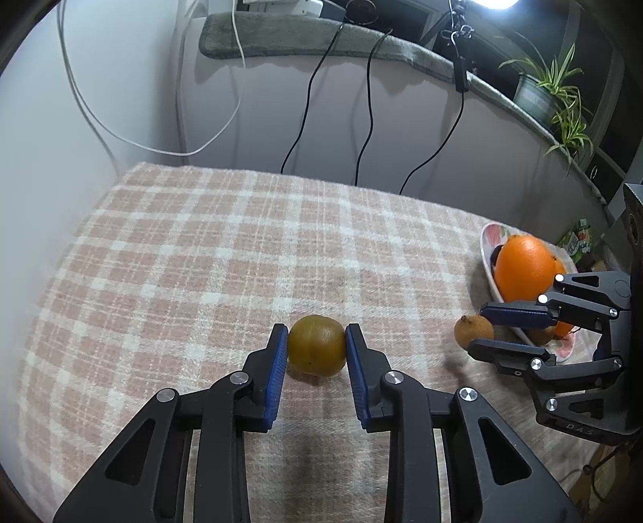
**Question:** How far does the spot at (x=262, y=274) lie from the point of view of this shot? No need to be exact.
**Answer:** roughly 17 cm

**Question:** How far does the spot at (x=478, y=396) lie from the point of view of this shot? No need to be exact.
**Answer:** roughly 6 cm

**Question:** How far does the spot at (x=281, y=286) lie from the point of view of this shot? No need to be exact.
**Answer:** roughly 17 cm

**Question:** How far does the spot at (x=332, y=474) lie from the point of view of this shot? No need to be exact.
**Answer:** roughly 10 cm

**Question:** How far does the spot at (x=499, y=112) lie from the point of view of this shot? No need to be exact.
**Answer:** roughly 31 cm

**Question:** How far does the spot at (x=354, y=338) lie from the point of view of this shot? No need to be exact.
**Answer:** roughly 11 cm

